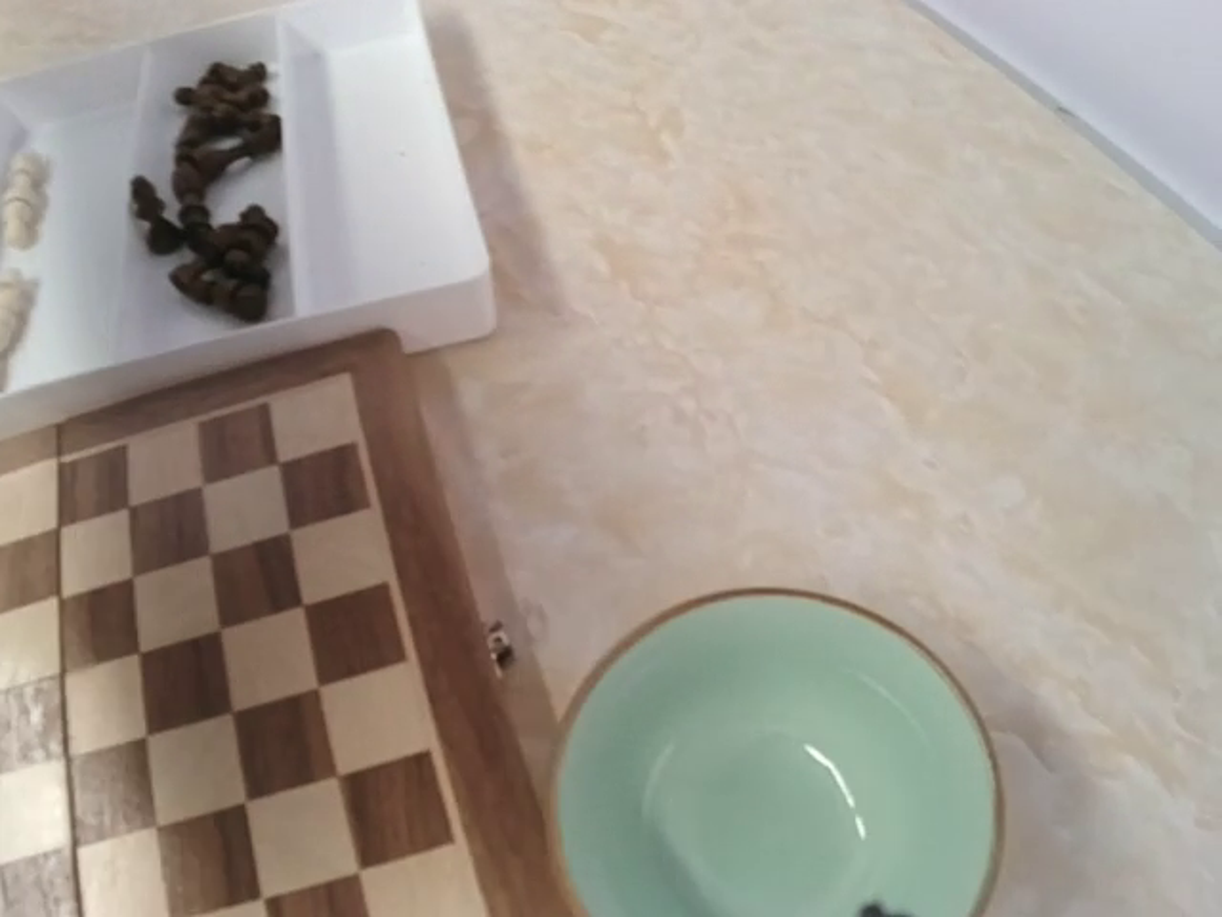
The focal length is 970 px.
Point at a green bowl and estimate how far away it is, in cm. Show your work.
Pixel: (774, 755)
Edges: (560, 753), (991, 753)
Size in the image = 991 − 560 = 431 px
Real size ≈ 11.6 cm
Distance = focal length × real size ÷ size in the image = 970 × 11.6 ÷ 431 = 26.1 cm
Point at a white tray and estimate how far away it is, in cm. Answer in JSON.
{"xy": [367, 195], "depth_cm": 47.1}
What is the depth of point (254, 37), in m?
0.535
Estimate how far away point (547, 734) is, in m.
0.315
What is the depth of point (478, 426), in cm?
38.9
